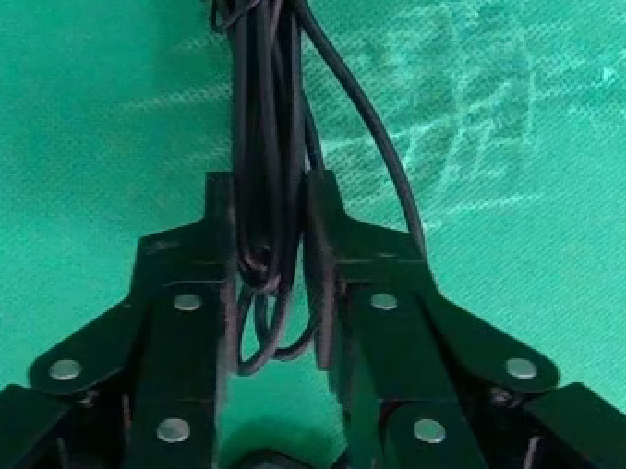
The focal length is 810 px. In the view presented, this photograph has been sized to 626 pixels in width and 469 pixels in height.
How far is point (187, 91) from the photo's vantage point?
6.41 inches

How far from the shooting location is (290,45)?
0.463ft

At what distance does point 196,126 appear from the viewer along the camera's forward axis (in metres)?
0.17

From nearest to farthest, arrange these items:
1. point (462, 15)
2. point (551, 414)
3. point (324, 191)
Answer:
point (551, 414)
point (324, 191)
point (462, 15)

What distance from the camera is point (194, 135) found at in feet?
0.55

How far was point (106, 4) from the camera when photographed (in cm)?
15.3

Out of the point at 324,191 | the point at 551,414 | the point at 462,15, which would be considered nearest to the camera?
the point at 551,414

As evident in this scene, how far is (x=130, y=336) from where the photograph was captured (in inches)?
4.12

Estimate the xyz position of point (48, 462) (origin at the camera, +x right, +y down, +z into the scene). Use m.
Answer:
(-0.029, 0.025, 0.088)

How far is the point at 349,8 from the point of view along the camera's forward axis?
16.6 cm

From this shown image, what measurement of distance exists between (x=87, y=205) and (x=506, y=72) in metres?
0.10

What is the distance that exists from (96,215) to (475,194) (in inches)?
3.32

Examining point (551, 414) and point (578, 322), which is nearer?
point (551, 414)

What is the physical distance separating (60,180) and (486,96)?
94 millimetres

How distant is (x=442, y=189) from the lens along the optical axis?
0.18 metres

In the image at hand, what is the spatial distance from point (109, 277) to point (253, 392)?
0.140 feet

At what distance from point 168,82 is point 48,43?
0.082 ft

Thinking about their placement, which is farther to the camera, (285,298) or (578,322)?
(578,322)

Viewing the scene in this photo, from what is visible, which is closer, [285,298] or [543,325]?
[285,298]

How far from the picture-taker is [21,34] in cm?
15.1

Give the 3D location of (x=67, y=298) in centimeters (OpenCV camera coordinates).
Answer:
(-5.3, 1.4, 17.0)

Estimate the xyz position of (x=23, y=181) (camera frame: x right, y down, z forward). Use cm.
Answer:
(-6.0, -1.1, 16.0)

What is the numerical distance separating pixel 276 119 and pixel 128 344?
0.06 m
